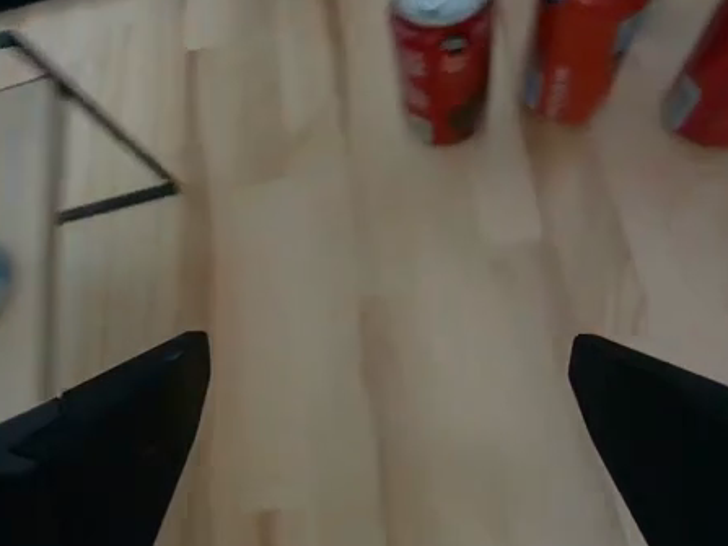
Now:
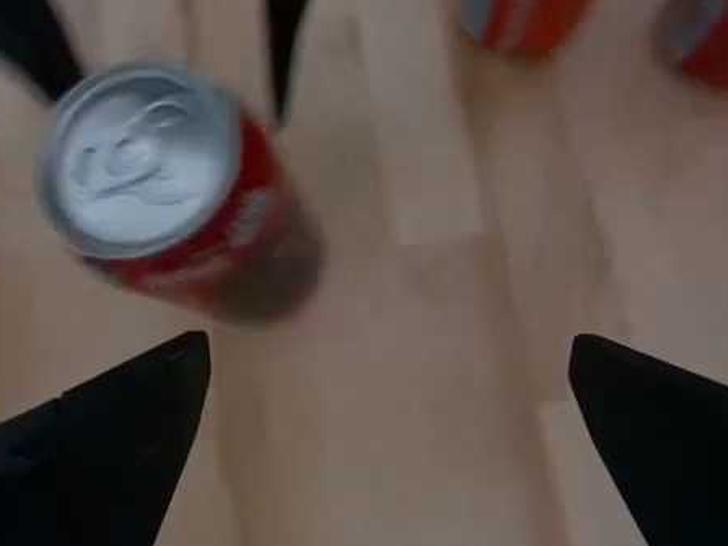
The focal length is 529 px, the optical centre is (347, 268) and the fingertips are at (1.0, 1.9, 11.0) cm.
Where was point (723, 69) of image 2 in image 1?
[707, 135]
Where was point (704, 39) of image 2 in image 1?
[690, 115]
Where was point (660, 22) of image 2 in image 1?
[664, 106]
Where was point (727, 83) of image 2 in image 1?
[712, 145]
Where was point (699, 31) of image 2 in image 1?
[687, 110]
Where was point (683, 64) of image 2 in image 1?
[680, 132]
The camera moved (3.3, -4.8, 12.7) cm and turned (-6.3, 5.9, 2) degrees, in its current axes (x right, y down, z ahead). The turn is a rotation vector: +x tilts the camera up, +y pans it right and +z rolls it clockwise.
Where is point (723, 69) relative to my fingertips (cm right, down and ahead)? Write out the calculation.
In image 1: (707, 135)
Lens distortion: small
Without the rotation = (707, 135) rotated by (6.3, -5.9, -2) degrees = (637, 70)
Parallax in x = 637 - 723 = -86 px
Pixels from centre = 637 - 347 = 290 px
Depth = (focal length · move right - pixels from centre · move ahead) / parallax = (529 · 3.3 - 290 · 12.7) / (-86) = (1745.7 - 3683) / (-86) = -1937.3 / (-86) = 22.5 cm
Right of the camera ≈ 16.3 cm
Down from the camera ≈ -8.6 cm
Offset = (right, down, depth) - fingertips = (16.3, -8.6, 22.5) - (1.0, 1.9, 11.0) = (15.3, -10.5, 11.5) cm
Would closing now pinch that exact spot? no
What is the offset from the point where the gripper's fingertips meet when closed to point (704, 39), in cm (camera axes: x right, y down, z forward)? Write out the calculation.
In image 1: (690, 115)
Lens distortion: small
Without the rotation = (690, 115) rotated by (6.3, -5.9, -2) degrees = (622, 50)
Parallax in x = 622 - 704 = -82 px
Pixels from centre = 622 - 347 = 275 px
Depth = (focal length · move right - pixels from centre · move ahead) / parallax = (529 · 3.3 - 275 · 12.7) / (-82) = (1745.7 - 3492.5) / (-82) = -1746.8 / (-82) = 21.3 cm
Right of the camera ≈ 14.6 cm
Down from the camera ≈ -9.3 cm
Offset = (right, down, depth) - fingertips = (14.6, -9.3, 21.3) - (1.0, 1.9, 11.0) = (13.6, -11.2, 10.3) cm
Would closing now pinch that exact spot? no
